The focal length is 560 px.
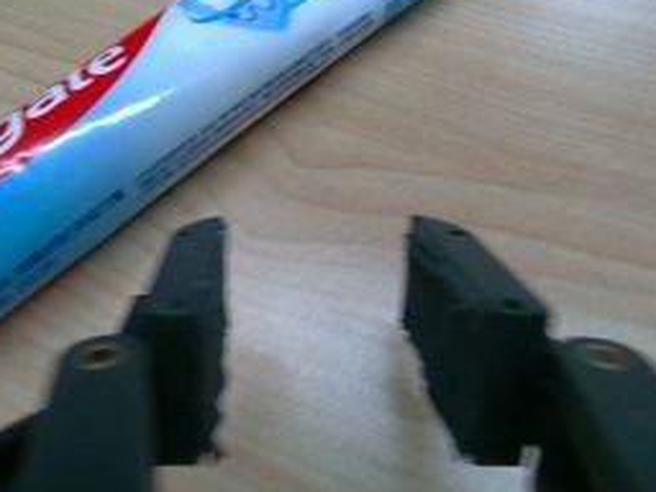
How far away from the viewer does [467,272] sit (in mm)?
85

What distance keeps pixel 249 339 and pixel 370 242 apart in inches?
1.55

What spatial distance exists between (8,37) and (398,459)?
18.7 cm

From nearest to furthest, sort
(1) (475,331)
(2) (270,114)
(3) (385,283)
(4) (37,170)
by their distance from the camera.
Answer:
1. (1) (475,331)
2. (4) (37,170)
3. (3) (385,283)
4. (2) (270,114)

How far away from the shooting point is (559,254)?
0.142 meters

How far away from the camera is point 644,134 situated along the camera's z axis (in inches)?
6.13

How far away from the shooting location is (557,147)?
0.508 feet

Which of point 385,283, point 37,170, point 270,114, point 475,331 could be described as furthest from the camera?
point 270,114

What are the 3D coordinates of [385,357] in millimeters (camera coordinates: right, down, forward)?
(13, 26, 132)

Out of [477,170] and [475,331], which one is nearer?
[475,331]

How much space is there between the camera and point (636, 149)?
154mm

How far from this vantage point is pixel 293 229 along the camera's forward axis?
0.147m

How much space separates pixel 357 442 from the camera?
0.409 feet

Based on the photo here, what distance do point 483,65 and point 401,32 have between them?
0.028 metres

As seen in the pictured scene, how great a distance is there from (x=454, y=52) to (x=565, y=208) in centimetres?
5.9

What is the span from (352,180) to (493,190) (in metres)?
0.037

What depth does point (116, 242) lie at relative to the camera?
0.147 metres

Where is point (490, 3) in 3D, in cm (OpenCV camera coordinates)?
(5.1, -7.7, 18.0)

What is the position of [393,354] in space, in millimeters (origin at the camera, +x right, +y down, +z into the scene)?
(15, 25, 133)

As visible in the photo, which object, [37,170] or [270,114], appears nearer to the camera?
[37,170]

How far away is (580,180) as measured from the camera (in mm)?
150

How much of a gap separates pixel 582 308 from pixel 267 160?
0.088 metres

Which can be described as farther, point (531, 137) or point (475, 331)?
point (531, 137)
